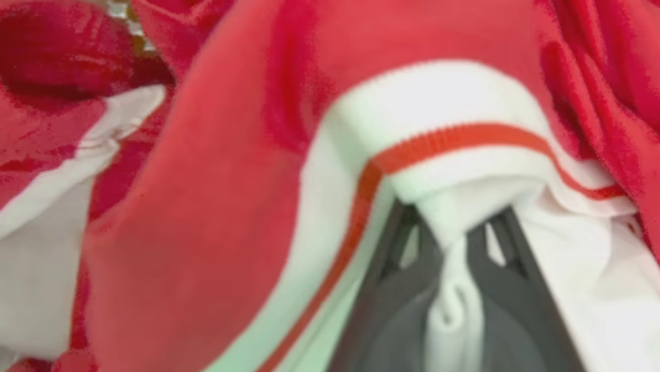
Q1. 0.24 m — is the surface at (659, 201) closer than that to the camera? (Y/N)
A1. Y

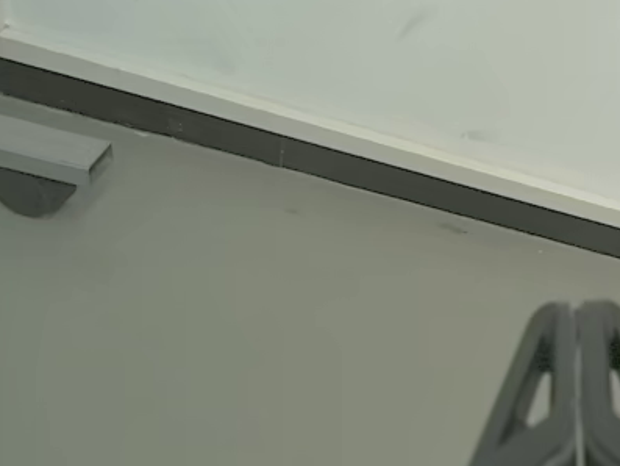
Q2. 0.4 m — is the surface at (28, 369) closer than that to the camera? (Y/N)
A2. N

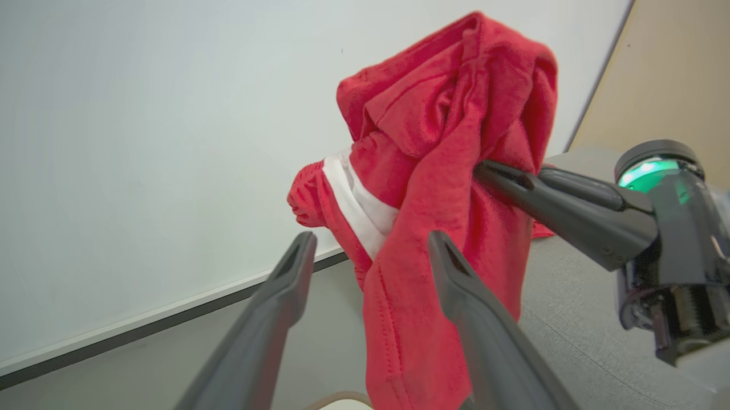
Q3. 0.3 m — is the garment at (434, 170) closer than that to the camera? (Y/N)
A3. Y

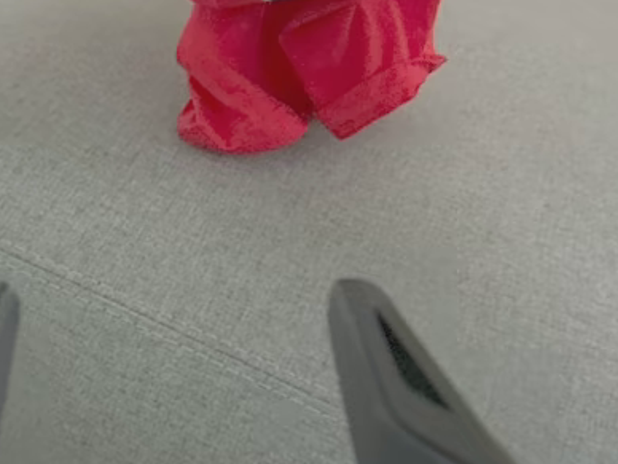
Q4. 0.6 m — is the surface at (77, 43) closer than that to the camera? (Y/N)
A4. Y

